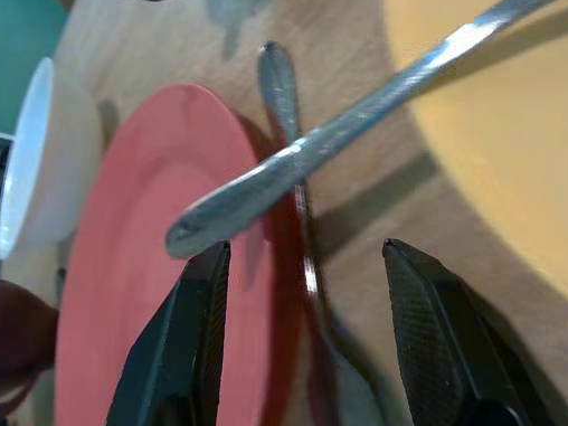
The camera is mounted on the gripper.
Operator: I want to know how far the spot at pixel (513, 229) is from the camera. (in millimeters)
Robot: 88mm
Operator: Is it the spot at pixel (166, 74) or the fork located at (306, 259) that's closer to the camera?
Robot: The fork located at (306, 259)
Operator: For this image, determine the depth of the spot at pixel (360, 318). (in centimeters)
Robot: 12.0cm
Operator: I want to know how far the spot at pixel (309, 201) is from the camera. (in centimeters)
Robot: 13.9cm
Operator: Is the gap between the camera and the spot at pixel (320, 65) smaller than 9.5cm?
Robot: No
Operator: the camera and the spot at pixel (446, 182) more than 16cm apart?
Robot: No
